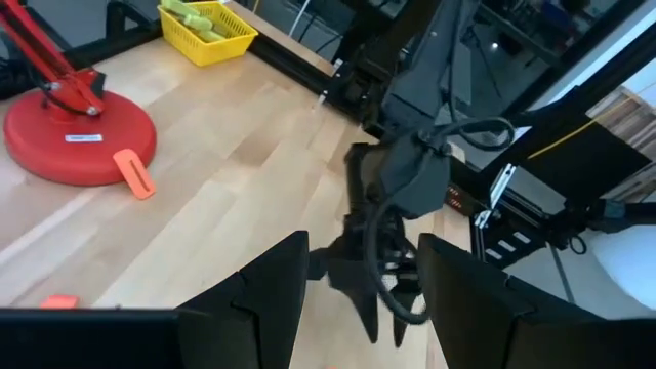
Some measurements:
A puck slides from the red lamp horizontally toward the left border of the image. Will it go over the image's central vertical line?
no
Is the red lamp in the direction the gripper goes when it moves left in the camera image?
yes
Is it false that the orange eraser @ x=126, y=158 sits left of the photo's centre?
no
